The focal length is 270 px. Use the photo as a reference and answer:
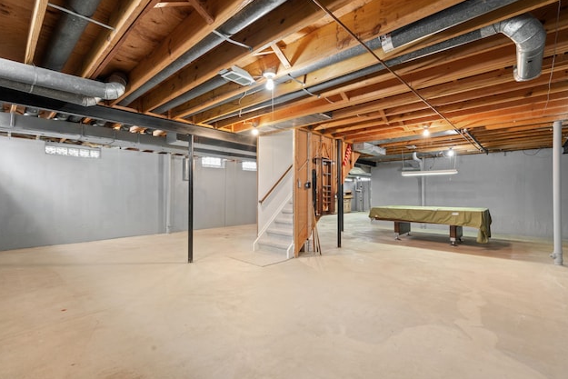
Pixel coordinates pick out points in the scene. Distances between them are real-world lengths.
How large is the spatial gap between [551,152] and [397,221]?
4.86 meters

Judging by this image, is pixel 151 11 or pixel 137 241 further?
pixel 137 241

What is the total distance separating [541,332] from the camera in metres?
2.27

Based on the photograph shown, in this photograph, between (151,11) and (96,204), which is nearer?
(151,11)

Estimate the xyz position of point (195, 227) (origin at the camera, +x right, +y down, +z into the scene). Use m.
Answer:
(-2.79, 1.21, 8.60)

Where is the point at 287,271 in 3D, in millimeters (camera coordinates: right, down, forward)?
(57, 1222, 4042)

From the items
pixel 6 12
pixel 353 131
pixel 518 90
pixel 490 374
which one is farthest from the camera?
pixel 353 131

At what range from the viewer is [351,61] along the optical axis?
2.66 metres

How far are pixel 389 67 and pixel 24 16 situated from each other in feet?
10.1

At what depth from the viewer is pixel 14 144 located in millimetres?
5688

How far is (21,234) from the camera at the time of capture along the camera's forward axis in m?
5.74

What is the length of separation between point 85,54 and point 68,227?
520 cm

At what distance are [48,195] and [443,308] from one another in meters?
7.68

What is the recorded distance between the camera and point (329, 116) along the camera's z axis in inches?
171

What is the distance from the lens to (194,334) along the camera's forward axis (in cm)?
225

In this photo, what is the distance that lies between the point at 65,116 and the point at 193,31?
362 centimetres

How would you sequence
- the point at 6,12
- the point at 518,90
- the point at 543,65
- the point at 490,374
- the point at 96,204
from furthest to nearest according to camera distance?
the point at 96,204, the point at 518,90, the point at 543,65, the point at 6,12, the point at 490,374

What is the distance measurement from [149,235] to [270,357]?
6.60 meters

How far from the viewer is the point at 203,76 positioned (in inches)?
112

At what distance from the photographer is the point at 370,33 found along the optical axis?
208 centimetres

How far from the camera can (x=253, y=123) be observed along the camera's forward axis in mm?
5059

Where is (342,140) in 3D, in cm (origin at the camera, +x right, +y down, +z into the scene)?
(133, -112, 620)
